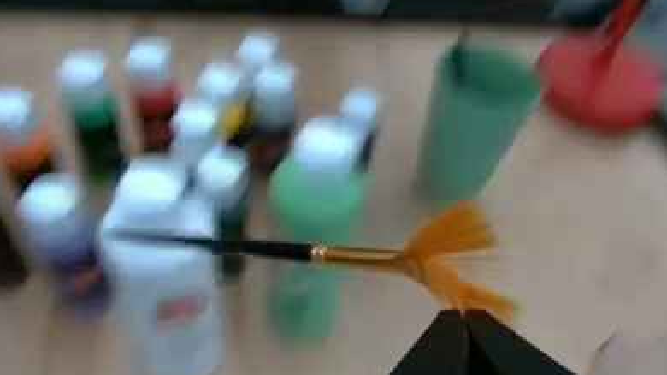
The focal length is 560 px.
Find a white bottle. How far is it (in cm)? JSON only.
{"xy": [161, 274], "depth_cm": 24.7}
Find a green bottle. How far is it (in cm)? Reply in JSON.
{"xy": [318, 182], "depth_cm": 27.9}
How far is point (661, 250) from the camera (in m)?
0.530
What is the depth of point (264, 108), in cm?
40.6
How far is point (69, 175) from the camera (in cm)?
42.7
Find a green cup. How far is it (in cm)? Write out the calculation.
Pixel: (455, 163)
Endpoints: (428, 116), (515, 135)
Apparent span = sqrt((515 - 428)**2 + (135 - 116)**2) = 89 px
Physical span ~ 6.8 cm
Distance = focal length * physical span / apparent span = 560 * 6.8 / 89 = 42.8 cm
